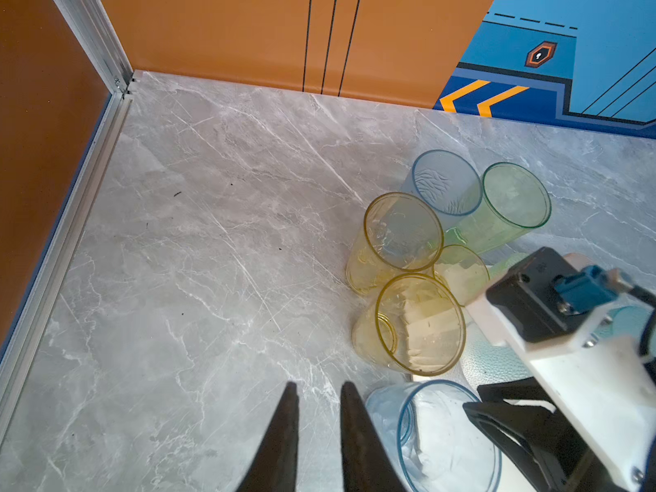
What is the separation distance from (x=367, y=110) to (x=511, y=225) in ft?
1.115

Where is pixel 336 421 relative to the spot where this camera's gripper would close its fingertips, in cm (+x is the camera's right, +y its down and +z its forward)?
(1.3, 14.5, 23.7)

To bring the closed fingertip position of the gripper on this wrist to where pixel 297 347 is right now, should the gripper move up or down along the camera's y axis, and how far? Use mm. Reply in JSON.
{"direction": "down", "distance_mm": 72}

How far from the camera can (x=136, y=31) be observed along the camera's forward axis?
1.473ft

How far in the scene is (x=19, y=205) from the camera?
13.55 inches

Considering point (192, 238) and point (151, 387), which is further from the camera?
point (192, 238)

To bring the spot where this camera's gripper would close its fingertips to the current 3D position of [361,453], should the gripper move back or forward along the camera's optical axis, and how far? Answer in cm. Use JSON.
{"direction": "back", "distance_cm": 3.0}

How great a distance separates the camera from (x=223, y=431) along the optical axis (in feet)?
1.018

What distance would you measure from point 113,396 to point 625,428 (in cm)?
42.2

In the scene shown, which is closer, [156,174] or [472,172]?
[472,172]

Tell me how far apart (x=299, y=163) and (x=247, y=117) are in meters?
0.125

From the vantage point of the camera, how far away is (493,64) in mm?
510

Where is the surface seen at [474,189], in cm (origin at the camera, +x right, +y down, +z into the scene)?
(16.9, -6.1, 32.3)

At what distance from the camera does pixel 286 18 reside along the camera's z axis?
43.7 centimetres

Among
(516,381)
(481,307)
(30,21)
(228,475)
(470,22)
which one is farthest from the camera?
(470,22)

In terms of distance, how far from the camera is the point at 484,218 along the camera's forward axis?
324 millimetres

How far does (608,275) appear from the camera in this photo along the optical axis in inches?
4.82

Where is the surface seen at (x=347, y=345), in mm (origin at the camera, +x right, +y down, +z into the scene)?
(24, 122, 366)

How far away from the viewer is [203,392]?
32.1cm

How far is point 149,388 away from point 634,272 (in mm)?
755

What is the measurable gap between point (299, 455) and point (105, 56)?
64.4 centimetres

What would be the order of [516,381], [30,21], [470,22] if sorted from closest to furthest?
[516,381]
[30,21]
[470,22]

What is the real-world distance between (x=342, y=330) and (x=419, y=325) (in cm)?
10.1

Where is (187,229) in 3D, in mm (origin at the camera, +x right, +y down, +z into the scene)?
(-201, -22, 388)

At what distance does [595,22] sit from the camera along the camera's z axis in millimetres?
452

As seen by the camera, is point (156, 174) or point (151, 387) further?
point (156, 174)

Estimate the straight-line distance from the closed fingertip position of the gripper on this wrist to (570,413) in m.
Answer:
0.126
